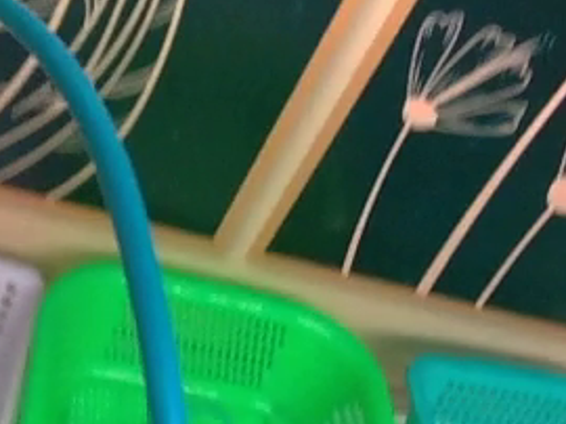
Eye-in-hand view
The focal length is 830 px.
In camera coordinates, the surface at (378,240) has a depth of 0.67m.
As the crow flies, the surface at (279,349) to the surface at (206,307) is 0.08m.
In this image, the depth of the surface at (86,412) is roughly 0.62m.
Measured from the camera, the closer of the surface at (405,59) and the surface at (279,349) is the surface at (405,59).
Relative to the camera, the surface at (206,307) sits at a depth of 0.63m.
The camera is separated from the surface at (191,387) by 0.67m.
The distance from the camera to the surface at (315,164) is 0.61m.
The straight-line distance between the surface at (315,164) and the surface at (378,240) is 0.10m.
